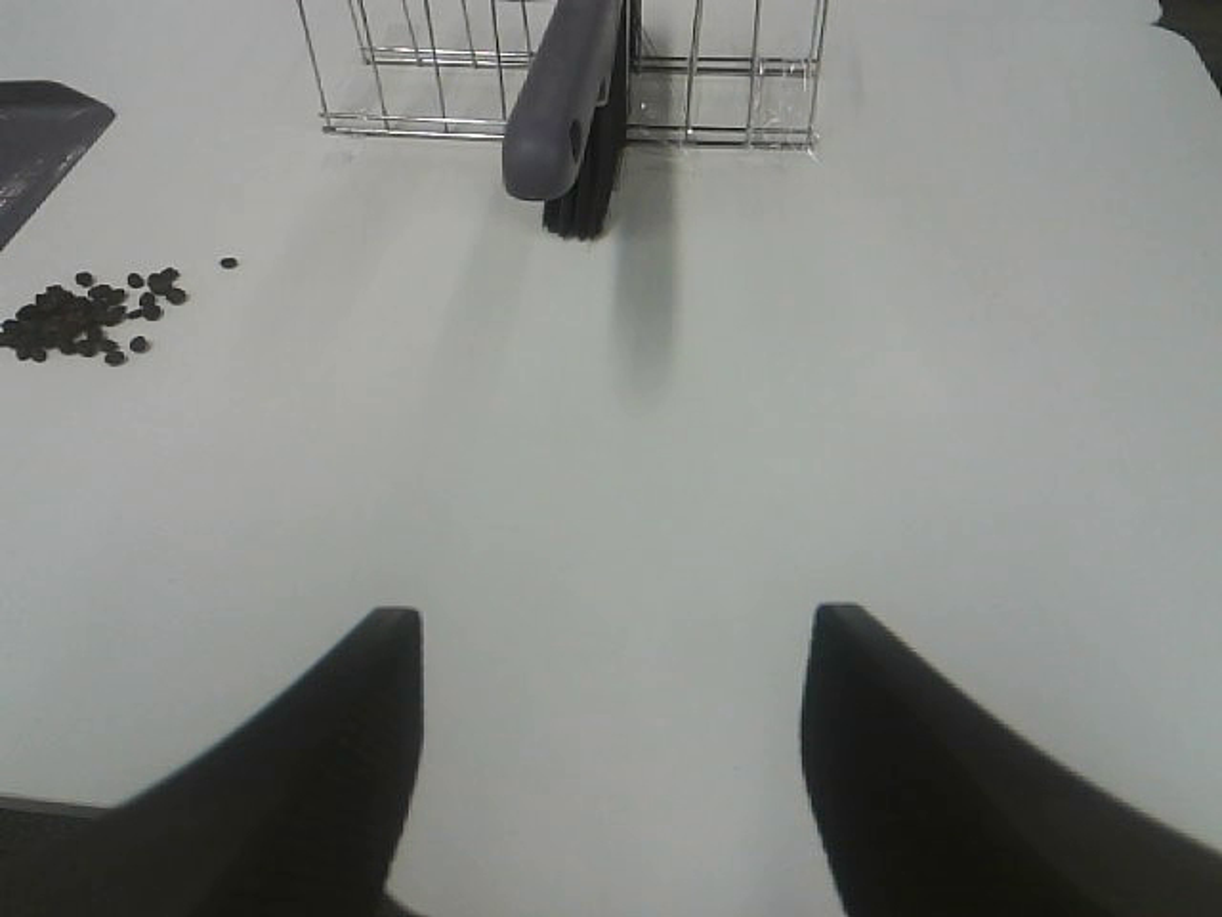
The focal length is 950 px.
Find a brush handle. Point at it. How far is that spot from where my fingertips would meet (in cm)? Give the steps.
Where the fingertips would meet: pixel (613, 673), depth ≈ 12.0 cm
Brush handle: pixel (569, 67), depth ≈ 37.3 cm
Forward = object depth - fingertip depth = 37.3 - 12.0 = 25.3 cm
Right of the fingertips ≈ -1.6 cm
Down from the fingertips ≈ -17.0 cm
Total distance = √(forward² + right² + down²) = √(25.3² + (-1.6)² + (-17.0)²) = 30.5 cm
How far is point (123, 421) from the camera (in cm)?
44.3
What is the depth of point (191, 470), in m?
0.425
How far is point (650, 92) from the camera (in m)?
0.611
